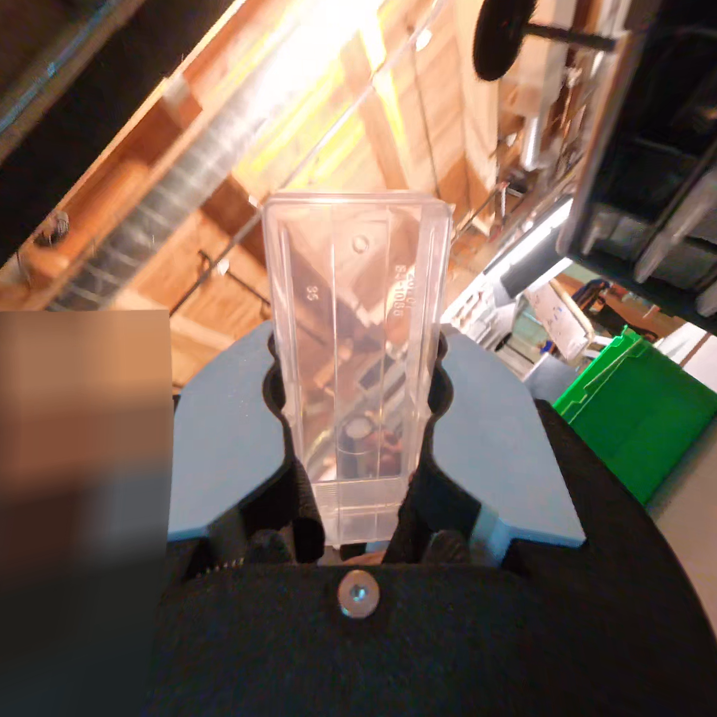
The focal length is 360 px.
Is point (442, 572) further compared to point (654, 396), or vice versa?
point (654, 396)

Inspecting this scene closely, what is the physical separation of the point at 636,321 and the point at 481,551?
17.221 feet

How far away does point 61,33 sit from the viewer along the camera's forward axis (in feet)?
5.280

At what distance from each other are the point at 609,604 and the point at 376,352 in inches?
3.16

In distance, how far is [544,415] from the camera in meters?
0.086

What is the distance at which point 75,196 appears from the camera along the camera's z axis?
6.598ft

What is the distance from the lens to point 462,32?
3.180m

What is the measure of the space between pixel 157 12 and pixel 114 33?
0.227m

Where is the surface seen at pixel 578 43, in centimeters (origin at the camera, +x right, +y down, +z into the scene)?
(82.5, -119.0, 130.5)

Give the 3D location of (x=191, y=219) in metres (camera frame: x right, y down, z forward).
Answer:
(-1.270, -1.060, 2.664)

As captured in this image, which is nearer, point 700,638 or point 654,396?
point 700,638

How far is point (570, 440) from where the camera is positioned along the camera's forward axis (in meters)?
0.080

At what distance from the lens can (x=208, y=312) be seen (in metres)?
3.318

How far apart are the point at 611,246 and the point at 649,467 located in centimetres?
25.1

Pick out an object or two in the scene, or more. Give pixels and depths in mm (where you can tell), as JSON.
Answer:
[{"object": "rod", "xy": [507, 17], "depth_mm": 1403}, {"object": "green bin", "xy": [638, 420], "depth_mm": 401}, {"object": "clear plastic drawer", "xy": [357, 337]}]

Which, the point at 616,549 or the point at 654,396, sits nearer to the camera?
the point at 616,549

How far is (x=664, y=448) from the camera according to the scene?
1.279 feet

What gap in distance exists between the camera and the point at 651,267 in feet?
0.869
